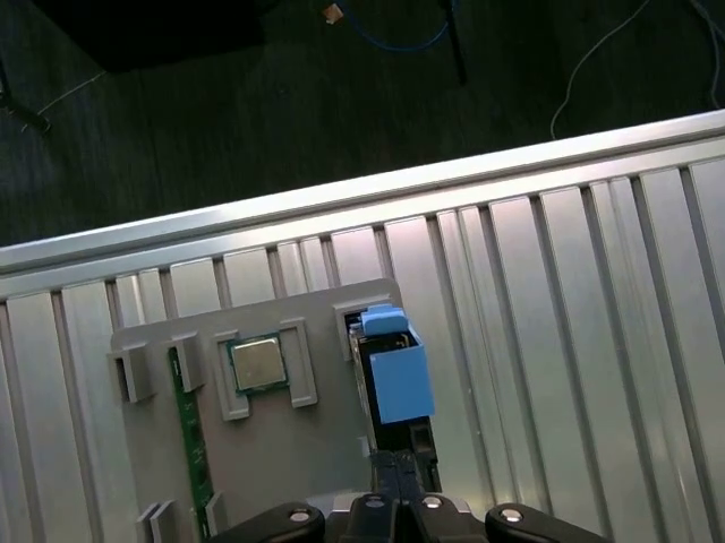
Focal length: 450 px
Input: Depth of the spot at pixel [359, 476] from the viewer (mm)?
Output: 310 mm
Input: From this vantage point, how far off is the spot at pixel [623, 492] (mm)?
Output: 323 mm
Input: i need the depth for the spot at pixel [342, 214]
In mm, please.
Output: 327 mm
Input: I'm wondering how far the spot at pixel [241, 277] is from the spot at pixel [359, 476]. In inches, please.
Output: 6 in
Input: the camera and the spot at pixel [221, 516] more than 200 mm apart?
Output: yes
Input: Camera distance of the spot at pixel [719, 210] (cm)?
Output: 34 cm
